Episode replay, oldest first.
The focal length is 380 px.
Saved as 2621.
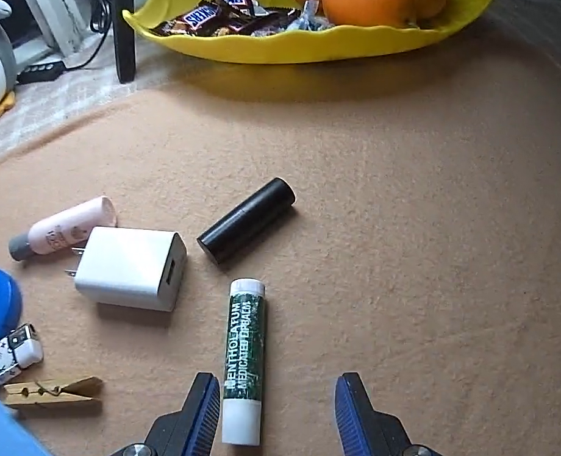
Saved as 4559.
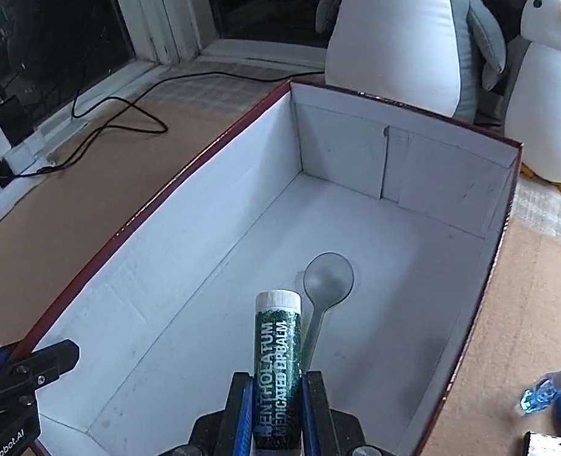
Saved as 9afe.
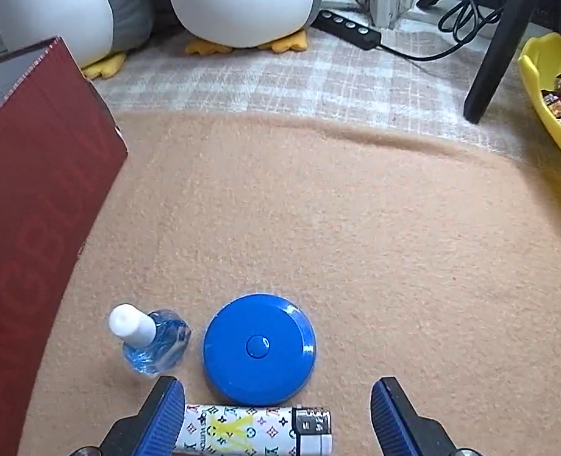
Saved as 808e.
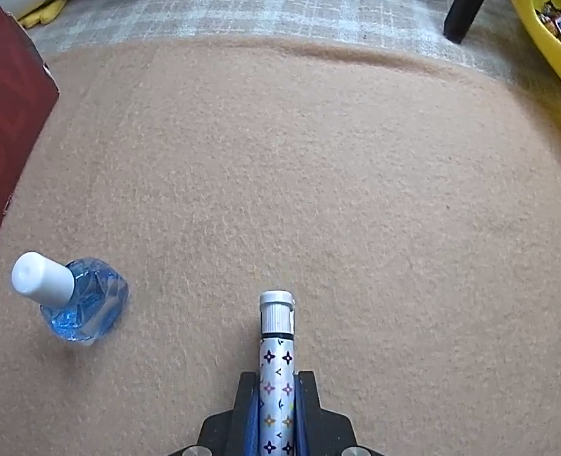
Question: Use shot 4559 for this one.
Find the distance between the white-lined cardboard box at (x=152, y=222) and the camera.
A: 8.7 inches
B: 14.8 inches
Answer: A: 8.7 inches

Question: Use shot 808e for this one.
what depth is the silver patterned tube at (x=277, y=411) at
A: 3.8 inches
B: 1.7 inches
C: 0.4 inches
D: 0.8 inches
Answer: A: 3.8 inches

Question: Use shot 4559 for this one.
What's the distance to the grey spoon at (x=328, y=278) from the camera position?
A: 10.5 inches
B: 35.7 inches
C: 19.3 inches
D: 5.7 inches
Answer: A: 10.5 inches

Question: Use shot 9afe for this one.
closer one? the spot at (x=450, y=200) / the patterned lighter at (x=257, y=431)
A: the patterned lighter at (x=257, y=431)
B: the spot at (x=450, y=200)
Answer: A: the patterned lighter at (x=257, y=431)

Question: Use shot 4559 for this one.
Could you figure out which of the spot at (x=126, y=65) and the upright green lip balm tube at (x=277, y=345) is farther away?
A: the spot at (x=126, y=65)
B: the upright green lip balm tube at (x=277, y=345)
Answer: A: the spot at (x=126, y=65)

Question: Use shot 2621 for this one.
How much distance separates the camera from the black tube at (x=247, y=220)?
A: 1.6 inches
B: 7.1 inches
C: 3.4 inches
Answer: B: 7.1 inches

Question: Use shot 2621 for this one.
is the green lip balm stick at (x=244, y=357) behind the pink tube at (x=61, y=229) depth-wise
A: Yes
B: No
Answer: B: No

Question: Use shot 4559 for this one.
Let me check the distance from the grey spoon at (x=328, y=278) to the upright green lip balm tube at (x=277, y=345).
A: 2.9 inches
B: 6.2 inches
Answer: B: 6.2 inches

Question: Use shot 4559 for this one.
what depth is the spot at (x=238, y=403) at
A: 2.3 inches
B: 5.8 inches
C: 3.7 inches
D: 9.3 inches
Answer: C: 3.7 inches

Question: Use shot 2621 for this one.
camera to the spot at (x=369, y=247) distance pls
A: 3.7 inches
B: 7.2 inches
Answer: B: 7.2 inches

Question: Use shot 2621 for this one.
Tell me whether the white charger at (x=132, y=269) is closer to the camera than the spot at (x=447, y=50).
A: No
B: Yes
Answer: B: Yes

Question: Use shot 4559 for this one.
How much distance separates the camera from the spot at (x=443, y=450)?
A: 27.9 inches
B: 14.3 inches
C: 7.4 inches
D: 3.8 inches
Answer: C: 7.4 inches

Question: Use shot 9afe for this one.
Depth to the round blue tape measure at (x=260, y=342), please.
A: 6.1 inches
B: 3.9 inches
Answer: A: 6.1 inches

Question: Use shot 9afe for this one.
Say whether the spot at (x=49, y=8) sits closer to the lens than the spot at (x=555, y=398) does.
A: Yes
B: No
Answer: B: No

